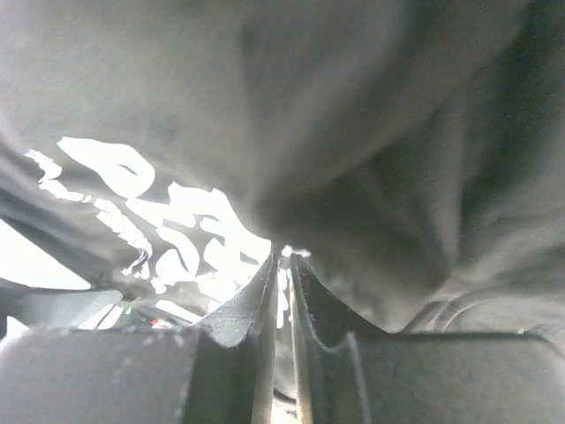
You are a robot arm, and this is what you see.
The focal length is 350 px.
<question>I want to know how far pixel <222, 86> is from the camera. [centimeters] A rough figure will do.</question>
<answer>12 centimeters</answer>
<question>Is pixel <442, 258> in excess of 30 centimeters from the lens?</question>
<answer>no</answer>
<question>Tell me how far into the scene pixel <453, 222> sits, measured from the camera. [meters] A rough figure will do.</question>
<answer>0.14 meters</answer>
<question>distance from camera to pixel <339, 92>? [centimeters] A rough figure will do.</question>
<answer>10 centimeters</answer>
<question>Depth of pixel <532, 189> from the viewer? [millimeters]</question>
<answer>117 millimeters</answer>
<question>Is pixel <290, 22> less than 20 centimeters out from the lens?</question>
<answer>yes</answer>
